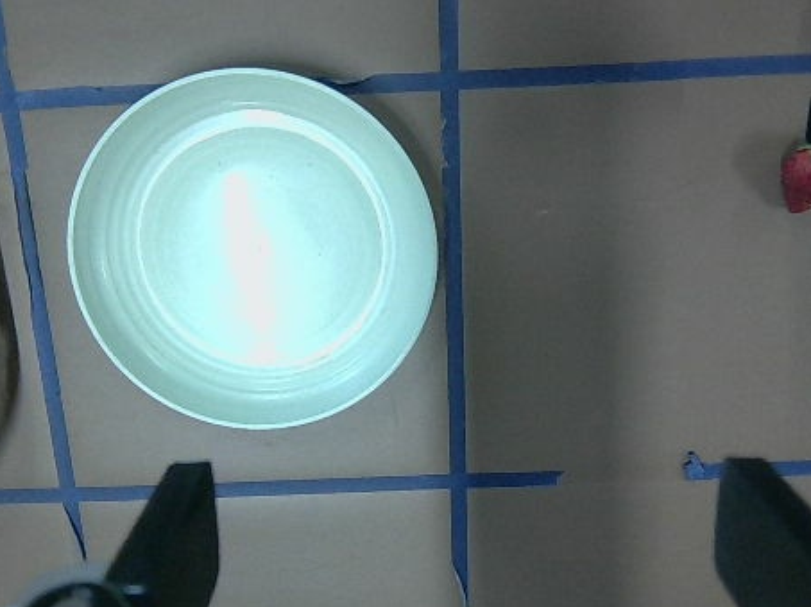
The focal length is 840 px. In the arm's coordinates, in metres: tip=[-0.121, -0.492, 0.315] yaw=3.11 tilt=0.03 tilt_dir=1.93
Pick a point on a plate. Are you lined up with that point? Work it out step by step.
Plate: pixel (255, 246)
Going straight down, the gripper lands at: (432, 226)
Error right in the image ≈ -0.098 m
Error up in the image ≈ -0.012 m
Image right, in the arm's axes = (cos(yaw), sin(yaw)) = (cos(3.11), sin(3.11)) = (-1.000, 0.032)
Image up, in the arm's axes = (-sin(yaw), cos(yaw)) = (-0.032, -1.000)
Move = error right × image right + error up × image up = -0.098 × (-1.000, 0.032) + (-0.012) × (-0.032, -1.000) = (0.098, 0.009) m
Goal = tip + move = (-0.121, -0.492) + (0.098, 0.009) = (-0.023, -0.483) m
Distance to move = √(0.098² + 0.009²) = 0.098 m
Lined up (within 0.02 m)? 0.098 ≥ 0.02, so no
